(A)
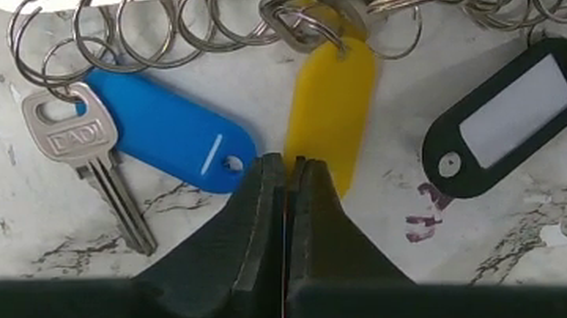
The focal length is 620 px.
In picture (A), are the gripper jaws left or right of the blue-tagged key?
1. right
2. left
1
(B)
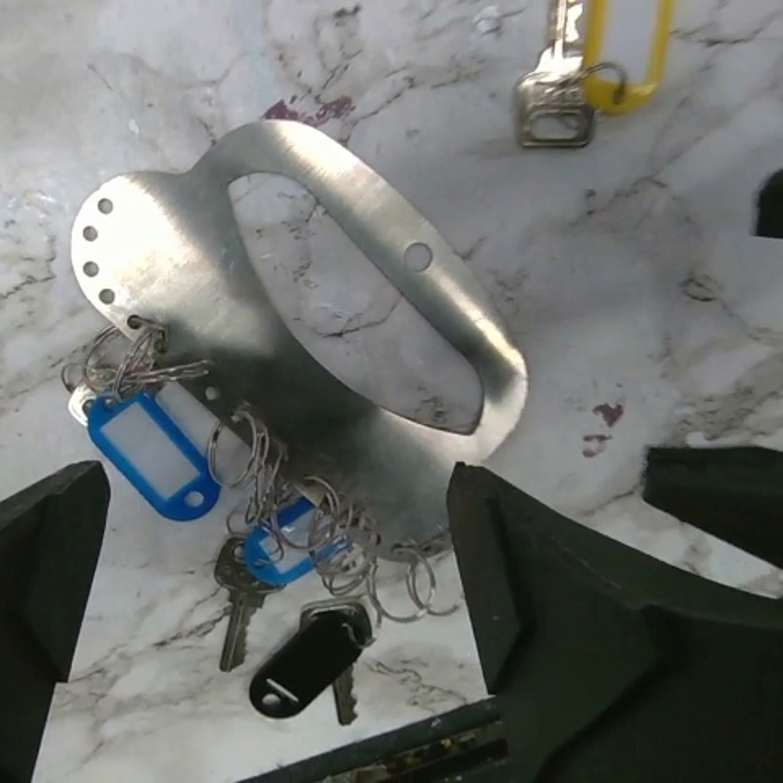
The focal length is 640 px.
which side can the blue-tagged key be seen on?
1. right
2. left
2
